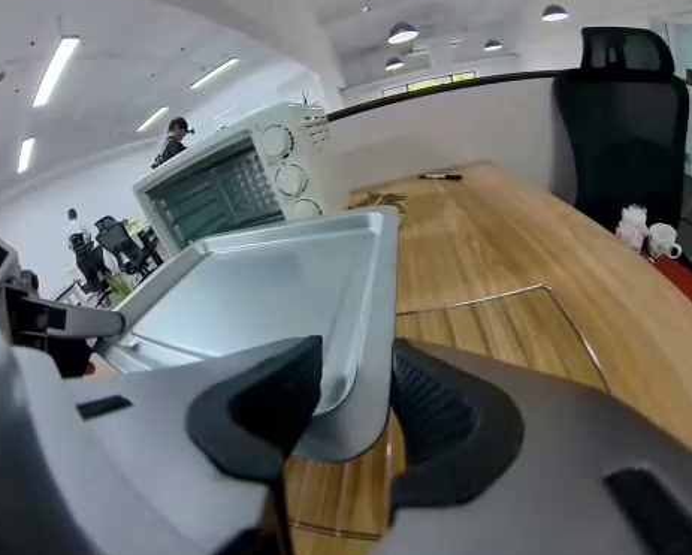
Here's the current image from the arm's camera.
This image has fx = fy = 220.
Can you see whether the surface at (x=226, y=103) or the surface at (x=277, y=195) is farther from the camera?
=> My answer is the surface at (x=226, y=103).
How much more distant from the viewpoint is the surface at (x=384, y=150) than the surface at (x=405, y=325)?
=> 35.4 centimetres more distance.
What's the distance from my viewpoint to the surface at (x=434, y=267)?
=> Maybe 30.2 centimetres.
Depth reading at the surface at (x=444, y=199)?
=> It's 44.7 centimetres away.
